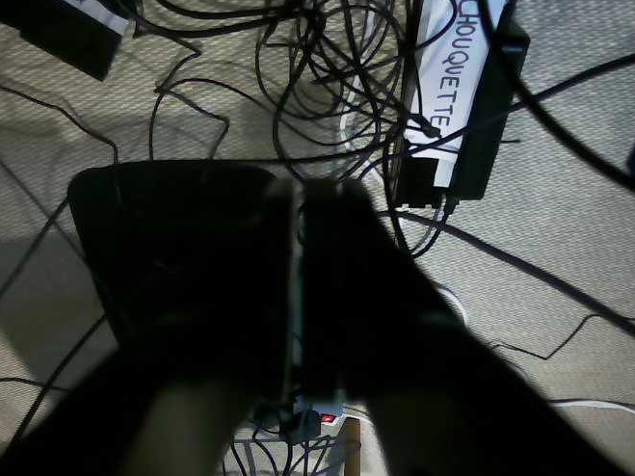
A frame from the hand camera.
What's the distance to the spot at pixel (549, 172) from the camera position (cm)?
Approx. 74.4cm

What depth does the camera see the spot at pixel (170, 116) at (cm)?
Approx. 68.3cm

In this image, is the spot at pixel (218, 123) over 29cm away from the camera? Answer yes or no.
Yes

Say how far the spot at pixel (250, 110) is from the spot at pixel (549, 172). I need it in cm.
Approx. 42.8cm

